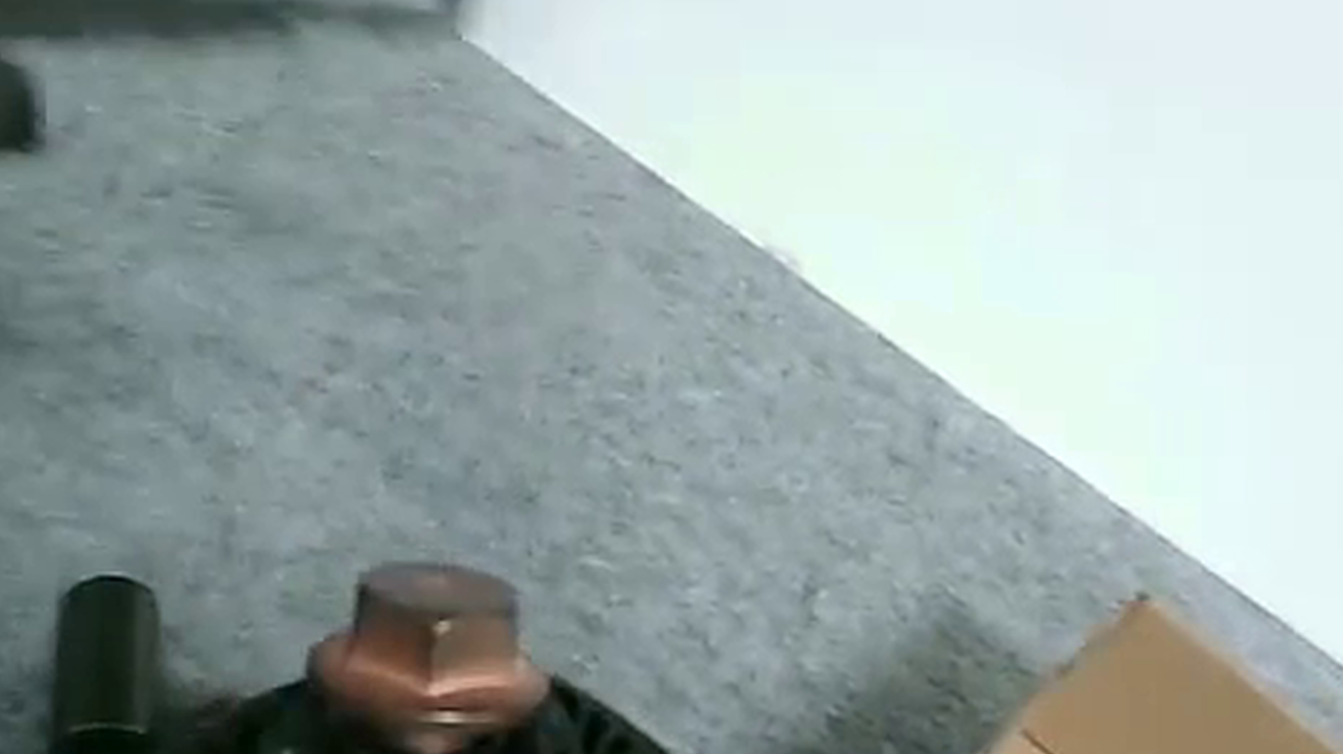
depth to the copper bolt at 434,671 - 11.3 cm
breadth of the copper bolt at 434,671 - 1.9 cm
